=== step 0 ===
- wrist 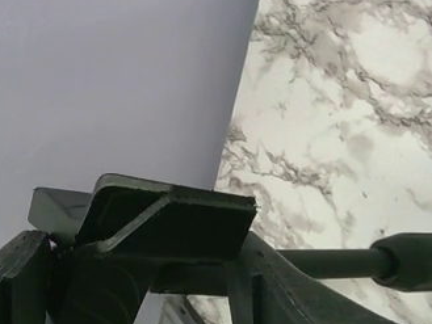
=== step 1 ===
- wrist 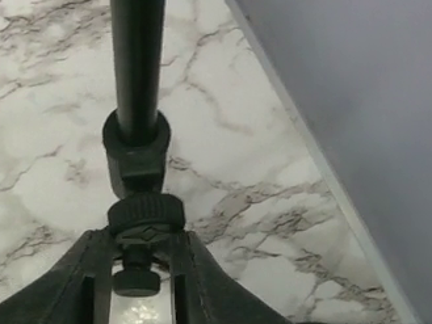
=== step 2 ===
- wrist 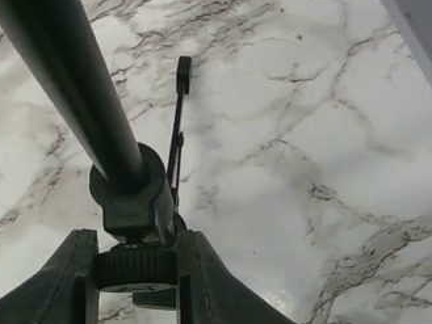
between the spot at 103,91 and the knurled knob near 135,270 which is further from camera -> the knurled knob near 135,270
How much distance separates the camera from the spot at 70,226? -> roughly 0.280 meters
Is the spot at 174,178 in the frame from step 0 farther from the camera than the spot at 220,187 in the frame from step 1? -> yes
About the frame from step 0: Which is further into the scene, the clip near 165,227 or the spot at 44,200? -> the spot at 44,200
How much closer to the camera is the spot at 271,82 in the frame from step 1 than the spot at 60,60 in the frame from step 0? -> 0.184 meters
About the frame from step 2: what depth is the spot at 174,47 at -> roughly 0.316 meters
